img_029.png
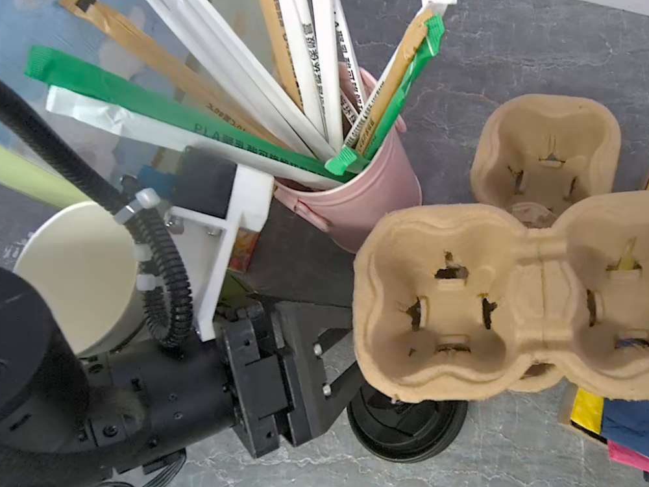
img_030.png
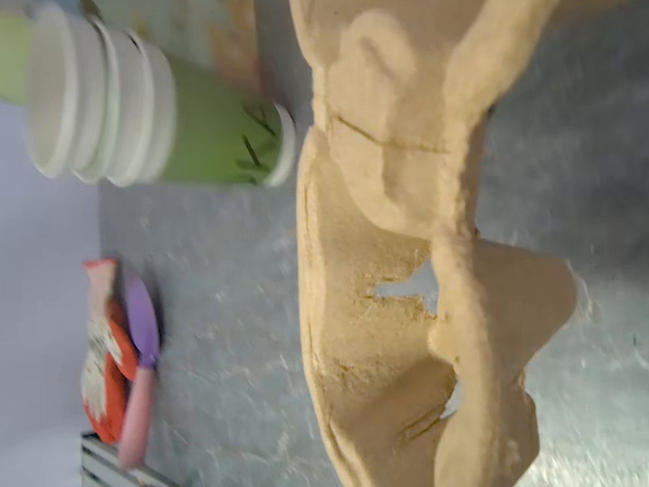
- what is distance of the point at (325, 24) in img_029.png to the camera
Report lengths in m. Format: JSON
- {"answer_m": 0.283}
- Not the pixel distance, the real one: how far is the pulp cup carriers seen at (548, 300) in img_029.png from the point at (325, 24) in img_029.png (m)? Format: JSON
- {"answer_m": 0.203}
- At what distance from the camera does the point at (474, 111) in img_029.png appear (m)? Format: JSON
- {"answer_m": 0.392}
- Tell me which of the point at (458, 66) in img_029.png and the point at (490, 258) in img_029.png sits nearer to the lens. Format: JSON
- {"answer": "point at (490, 258) in img_029.png"}
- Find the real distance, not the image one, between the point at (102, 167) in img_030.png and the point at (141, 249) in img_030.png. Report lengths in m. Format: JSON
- {"answer_m": 0.320}
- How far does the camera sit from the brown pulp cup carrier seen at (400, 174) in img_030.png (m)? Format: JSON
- {"answer_m": 0.086}
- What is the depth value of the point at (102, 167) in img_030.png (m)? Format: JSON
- {"answer_m": 0.306}
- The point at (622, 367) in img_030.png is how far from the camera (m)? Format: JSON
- {"answer_m": 0.173}
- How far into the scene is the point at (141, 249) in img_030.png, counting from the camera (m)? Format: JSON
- {"answer_m": 0.611}
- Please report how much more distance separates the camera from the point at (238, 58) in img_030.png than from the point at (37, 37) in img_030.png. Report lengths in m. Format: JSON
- {"answer_m": 0.082}
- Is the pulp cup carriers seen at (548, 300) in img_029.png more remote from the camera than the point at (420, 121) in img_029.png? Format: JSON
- {"answer": false}
